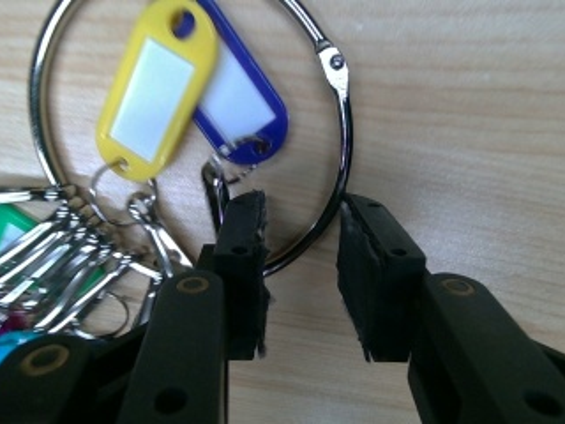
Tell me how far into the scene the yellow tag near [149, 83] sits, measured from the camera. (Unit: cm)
9

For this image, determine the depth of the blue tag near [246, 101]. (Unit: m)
0.10

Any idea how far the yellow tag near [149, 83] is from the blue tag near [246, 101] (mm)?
24

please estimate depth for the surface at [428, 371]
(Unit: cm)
7

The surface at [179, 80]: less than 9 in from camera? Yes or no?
Yes.

